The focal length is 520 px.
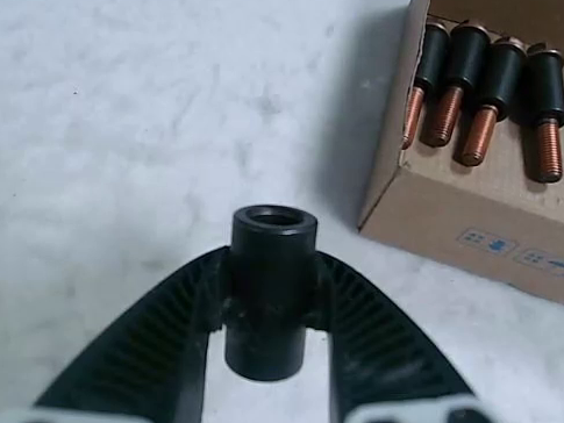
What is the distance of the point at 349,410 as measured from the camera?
81 millimetres

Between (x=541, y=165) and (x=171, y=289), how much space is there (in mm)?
182

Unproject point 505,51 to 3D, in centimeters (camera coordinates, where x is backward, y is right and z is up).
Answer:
(-24.1, 10.5, 7.5)

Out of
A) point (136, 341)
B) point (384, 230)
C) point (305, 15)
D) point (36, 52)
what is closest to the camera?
point (136, 341)

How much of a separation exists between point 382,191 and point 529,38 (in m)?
0.152

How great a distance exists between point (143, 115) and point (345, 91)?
0.094m

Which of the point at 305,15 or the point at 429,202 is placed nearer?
the point at 429,202

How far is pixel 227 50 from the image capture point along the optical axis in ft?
0.827

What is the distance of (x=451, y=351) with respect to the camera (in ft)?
0.636

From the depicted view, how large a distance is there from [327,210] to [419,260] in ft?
0.138

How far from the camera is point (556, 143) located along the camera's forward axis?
0.748 ft

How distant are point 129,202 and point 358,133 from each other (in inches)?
4.11

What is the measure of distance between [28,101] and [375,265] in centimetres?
16.1

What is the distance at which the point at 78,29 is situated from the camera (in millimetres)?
248

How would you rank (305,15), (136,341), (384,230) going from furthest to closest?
1. (305,15)
2. (384,230)
3. (136,341)

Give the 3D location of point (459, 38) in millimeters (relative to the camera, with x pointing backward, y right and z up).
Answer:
(-243, 84, 82)

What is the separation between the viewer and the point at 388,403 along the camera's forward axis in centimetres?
8.2

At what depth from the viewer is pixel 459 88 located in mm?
233

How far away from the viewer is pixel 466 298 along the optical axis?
8.08 inches

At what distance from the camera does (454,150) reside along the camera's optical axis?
0.764ft

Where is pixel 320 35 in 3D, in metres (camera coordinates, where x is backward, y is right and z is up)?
(-0.264, 0.020, 0.090)

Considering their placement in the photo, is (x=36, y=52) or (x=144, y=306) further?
(x=36, y=52)

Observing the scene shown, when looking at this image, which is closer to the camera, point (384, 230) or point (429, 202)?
point (429, 202)
